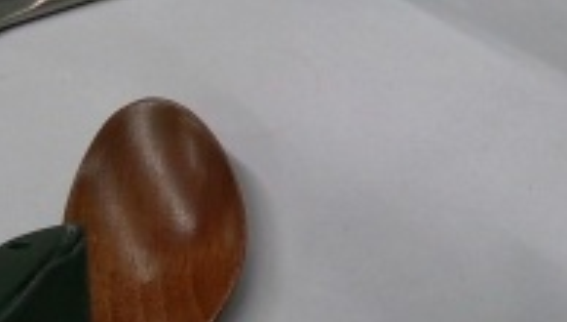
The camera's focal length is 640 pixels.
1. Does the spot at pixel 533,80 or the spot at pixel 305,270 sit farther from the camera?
spot at pixel 533,80
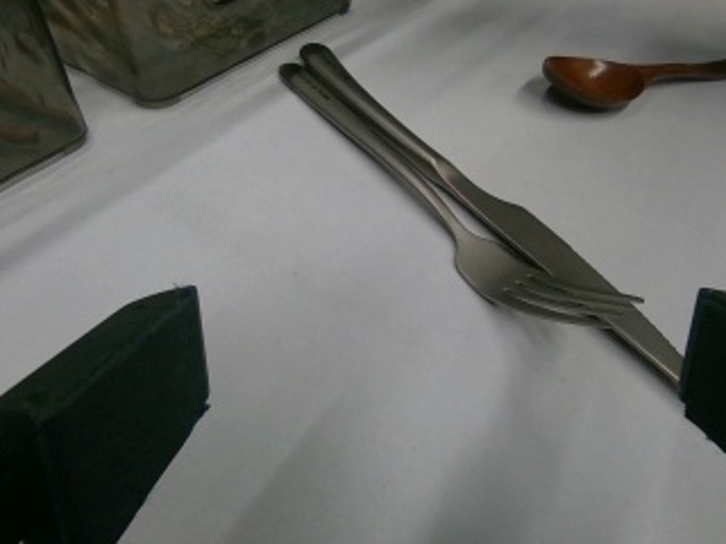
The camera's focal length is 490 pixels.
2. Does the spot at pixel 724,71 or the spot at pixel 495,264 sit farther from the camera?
spot at pixel 724,71
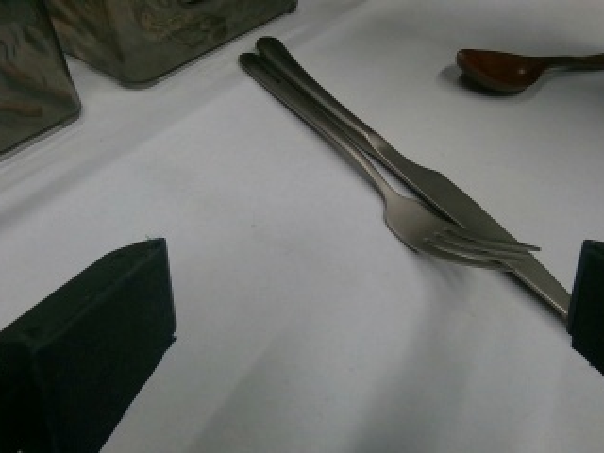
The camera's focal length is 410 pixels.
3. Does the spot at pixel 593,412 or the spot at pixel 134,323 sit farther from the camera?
spot at pixel 593,412
